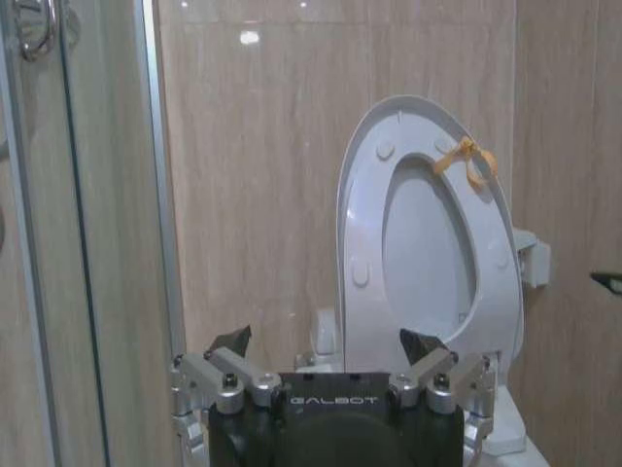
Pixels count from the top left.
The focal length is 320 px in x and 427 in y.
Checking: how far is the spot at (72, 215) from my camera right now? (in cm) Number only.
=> 54.5
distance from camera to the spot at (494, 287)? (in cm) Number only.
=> 64.9
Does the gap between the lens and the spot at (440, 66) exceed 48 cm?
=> Yes.
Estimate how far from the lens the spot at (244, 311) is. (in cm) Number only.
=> 94.9
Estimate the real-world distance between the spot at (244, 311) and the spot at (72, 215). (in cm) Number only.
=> 49.6
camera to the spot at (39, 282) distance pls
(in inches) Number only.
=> 20.0
